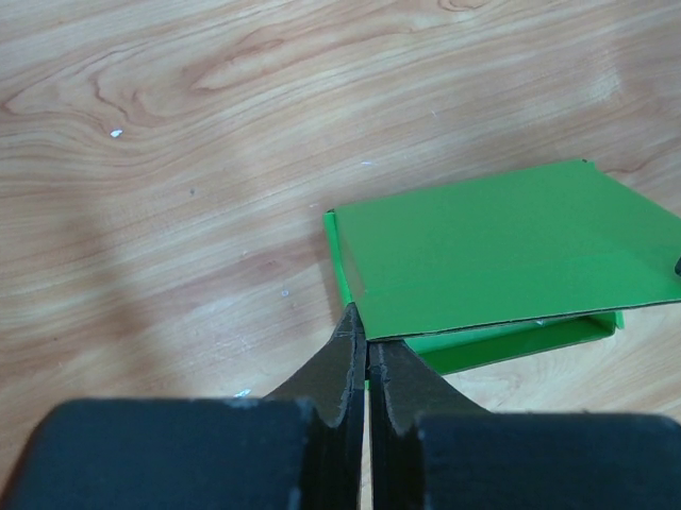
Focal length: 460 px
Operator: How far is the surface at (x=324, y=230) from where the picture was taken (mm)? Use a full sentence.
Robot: The surface at (x=324, y=230) is at a depth of 225mm.
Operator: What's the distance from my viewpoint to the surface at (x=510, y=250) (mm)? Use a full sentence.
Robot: Looking through the camera, the surface at (x=510, y=250) is about 143mm away.
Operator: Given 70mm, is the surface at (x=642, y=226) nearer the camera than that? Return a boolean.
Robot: False
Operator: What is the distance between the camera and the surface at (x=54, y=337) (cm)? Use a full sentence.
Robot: Measured from the camera, the surface at (x=54, y=337) is 22.3cm away.
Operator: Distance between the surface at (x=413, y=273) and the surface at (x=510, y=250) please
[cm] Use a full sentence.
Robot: A straight line from the surface at (x=413, y=273) to the surface at (x=510, y=250) would be 3.3cm long.
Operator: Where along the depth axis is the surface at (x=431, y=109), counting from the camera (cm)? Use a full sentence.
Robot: Looking through the camera, the surface at (x=431, y=109) is about 22.6cm away.
